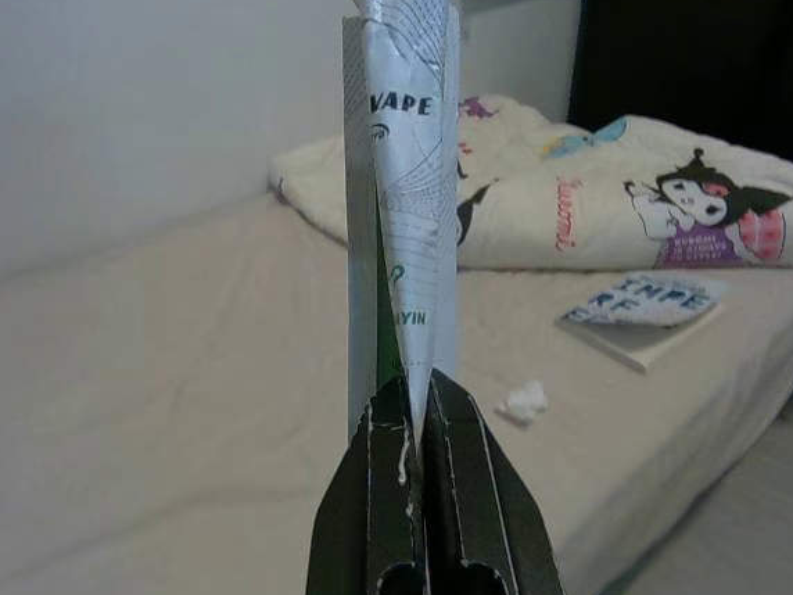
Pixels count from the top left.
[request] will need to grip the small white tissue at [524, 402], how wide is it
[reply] 41 mm
